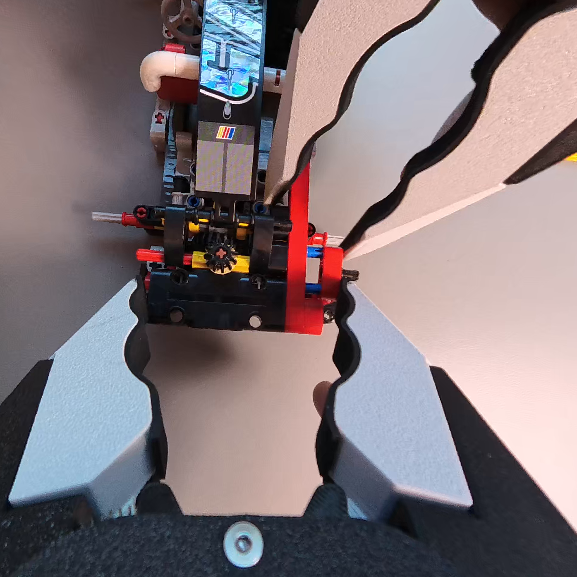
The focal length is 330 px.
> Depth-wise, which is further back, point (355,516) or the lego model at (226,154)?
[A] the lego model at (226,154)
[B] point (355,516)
A
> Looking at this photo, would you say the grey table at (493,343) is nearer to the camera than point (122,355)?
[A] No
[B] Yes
A
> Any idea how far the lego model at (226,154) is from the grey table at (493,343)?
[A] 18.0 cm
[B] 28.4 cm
A
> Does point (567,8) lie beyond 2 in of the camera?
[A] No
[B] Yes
B
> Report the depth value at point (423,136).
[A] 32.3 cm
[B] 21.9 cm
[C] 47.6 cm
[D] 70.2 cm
B
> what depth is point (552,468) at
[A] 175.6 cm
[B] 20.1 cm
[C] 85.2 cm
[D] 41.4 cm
B
